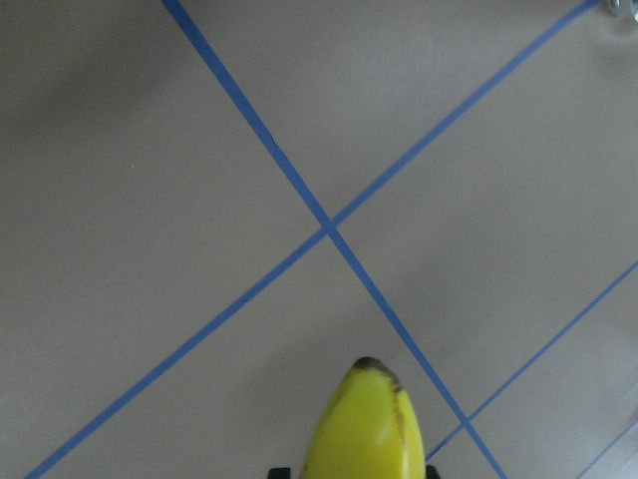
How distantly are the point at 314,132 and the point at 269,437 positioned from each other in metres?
0.33

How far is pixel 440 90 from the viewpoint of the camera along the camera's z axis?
430mm

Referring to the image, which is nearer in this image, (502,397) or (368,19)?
(368,19)

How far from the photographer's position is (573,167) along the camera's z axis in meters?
0.55

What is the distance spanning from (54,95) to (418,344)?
0.44 meters

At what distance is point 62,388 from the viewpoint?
1.263ft

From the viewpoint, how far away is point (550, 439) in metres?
0.77

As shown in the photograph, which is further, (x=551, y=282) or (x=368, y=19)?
(x=551, y=282)

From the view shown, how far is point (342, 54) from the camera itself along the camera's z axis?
379mm

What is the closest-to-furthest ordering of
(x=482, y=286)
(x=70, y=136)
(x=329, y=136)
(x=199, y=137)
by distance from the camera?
(x=70, y=136), (x=199, y=137), (x=329, y=136), (x=482, y=286)

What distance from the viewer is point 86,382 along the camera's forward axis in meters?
0.39

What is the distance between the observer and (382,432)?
0.545 feet

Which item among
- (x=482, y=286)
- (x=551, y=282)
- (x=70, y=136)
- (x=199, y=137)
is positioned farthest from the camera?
(x=551, y=282)

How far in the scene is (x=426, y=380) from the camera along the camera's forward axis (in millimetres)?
581

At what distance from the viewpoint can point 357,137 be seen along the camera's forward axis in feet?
1.35

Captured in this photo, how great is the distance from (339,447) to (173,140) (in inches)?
10.41

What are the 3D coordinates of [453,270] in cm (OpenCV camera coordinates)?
(15.3, 3.4, 52.7)

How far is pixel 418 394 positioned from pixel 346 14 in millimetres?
445

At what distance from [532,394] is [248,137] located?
0.59 m

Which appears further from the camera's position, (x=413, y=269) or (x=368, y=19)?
(x=413, y=269)

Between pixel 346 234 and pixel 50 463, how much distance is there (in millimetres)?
335

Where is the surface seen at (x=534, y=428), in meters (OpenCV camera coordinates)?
(0.345, 0.299, 0.738)

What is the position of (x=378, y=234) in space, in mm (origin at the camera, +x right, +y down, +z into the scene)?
(60, -7, 463)
